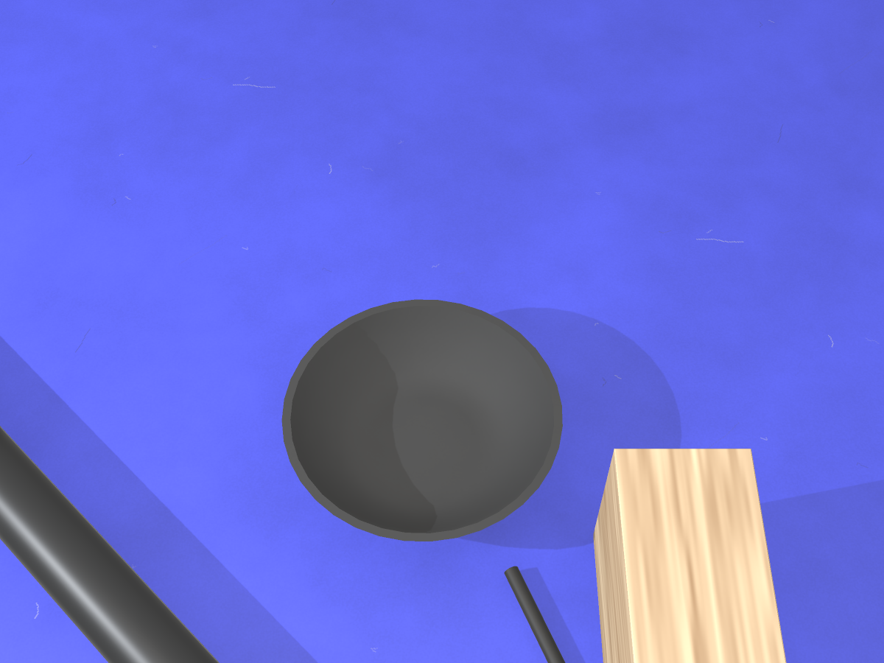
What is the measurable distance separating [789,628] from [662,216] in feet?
0.593

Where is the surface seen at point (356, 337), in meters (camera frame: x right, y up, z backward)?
(-0.031, -0.002, -0.456)

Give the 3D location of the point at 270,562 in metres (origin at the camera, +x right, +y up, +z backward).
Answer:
(-0.059, -0.080, -0.427)

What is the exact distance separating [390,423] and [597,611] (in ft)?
0.331

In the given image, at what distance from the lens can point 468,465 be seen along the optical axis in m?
0.445

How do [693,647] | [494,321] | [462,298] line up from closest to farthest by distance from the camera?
[693,647]
[494,321]
[462,298]

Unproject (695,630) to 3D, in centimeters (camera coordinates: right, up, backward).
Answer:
(7.1, -8.4, -34.9)

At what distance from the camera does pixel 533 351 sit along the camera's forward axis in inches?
17.58

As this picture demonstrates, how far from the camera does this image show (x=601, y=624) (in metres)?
0.411

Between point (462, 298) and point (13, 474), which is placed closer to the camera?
point (13, 474)

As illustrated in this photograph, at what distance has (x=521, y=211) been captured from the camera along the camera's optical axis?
0.517 meters

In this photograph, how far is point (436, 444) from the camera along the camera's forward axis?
0.449 metres

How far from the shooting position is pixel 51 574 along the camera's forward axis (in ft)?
1.315

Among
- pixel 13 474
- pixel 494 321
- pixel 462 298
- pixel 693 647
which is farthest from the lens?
pixel 462 298

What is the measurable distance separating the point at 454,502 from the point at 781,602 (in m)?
0.116

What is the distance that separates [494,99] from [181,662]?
0.949ft

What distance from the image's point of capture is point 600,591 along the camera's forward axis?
0.415 meters

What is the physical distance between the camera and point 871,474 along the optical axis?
0.448m

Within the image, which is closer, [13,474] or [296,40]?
[13,474]

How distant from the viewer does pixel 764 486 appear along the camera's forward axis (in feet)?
1.459

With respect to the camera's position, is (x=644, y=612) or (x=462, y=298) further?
(x=462, y=298)

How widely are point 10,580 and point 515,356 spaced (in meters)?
0.193
